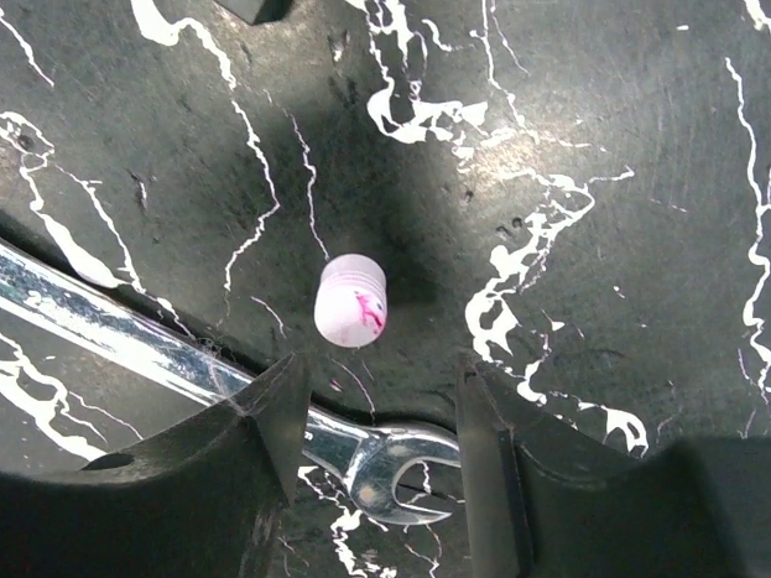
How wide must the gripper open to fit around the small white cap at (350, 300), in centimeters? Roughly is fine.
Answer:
2 centimeters
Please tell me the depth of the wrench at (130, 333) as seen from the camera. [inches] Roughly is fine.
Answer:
6 inches
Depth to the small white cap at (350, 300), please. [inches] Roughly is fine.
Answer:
6 inches
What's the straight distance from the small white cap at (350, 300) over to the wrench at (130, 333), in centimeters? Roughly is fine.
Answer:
7 centimeters
